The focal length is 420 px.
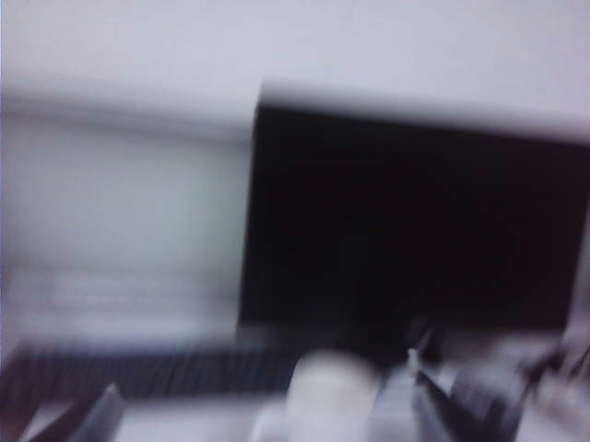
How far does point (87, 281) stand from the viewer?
64.7 cm

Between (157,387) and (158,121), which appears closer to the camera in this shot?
(157,387)

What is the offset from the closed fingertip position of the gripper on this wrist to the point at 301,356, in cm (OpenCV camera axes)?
(0.8, 18.0, 58.2)

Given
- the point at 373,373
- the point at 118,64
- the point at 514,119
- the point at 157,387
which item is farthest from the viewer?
the point at 514,119

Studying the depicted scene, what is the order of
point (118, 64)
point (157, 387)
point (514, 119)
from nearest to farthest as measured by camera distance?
point (157, 387), point (118, 64), point (514, 119)

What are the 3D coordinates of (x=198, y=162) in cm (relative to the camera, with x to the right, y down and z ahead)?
(-16.2, -9.3, 65.1)

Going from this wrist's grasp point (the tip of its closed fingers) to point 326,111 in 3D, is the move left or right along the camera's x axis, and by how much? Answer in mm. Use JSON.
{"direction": "right", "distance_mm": 42}

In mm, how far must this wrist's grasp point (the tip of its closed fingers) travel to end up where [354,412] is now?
356

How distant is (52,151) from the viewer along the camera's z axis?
0.61 metres

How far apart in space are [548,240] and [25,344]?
817 millimetres

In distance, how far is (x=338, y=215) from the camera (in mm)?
598

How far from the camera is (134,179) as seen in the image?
636mm

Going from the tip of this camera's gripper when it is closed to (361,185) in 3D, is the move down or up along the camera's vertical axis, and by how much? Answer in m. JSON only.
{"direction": "up", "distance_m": 0.090}

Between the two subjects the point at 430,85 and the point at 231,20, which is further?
the point at 430,85

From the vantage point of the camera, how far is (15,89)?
583 millimetres

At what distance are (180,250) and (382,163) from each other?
34.2 cm

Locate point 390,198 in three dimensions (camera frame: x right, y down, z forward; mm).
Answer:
(127, -34, 606)

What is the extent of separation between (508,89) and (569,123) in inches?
5.74

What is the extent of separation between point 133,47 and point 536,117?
27.15 inches

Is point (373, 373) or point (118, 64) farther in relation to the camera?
point (373, 373)

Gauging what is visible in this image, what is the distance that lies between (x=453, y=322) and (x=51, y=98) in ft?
2.24

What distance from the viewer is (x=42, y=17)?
0.58m

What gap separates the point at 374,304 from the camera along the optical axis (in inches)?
24.83

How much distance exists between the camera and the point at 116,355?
0.63 m

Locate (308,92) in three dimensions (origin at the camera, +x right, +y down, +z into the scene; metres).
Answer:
(0.009, -0.208, 0.672)

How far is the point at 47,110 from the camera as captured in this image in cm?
59.5

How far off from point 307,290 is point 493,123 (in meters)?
0.36
